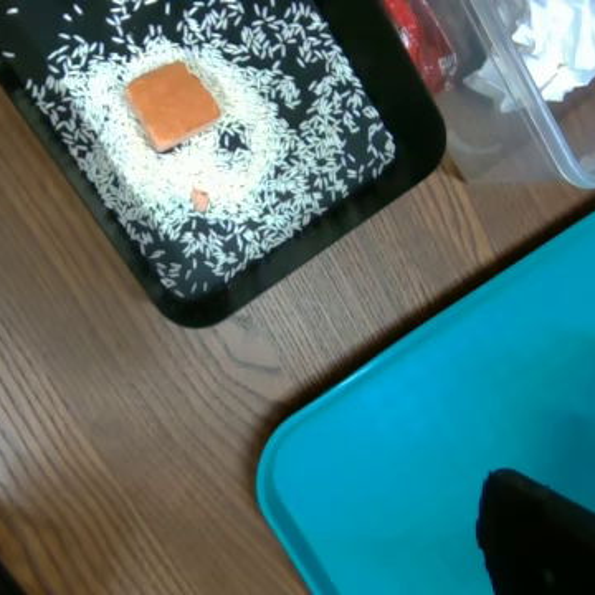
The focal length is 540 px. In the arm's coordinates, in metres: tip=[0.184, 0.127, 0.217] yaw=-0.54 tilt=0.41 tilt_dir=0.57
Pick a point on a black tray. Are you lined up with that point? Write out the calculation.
Black tray: pixel (14, 43)
Spot straight below the gripper: (152, 320)
Offset right in the image ~ -0.074 m
Offset up in the image ~ 0.151 m
Image right, in the arm's axes = (cos(yaw), sin(yaw)) = (cos(-0.54), sin(-0.54)) = (0.858, -0.514)
Image up, in the arm's axes = (-sin(yaw), cos(yaw)) = (0.514, 0.858)
Move = offset right * image right + offset up * image up = -0.074 * (0.858, -0.514) + 0.151 * (0.514, 0.858) = (0.014, 0.168) m
New position = tip + move = (0.184, 0.127) + (0.014, 0.168) = (0.198, 0.295) m
Distance to move = sqrt(0.014**2 + 0.168**2) = 0.169 m
Lined up (within 0.02 m)? 0.169 >= 0.02, so no
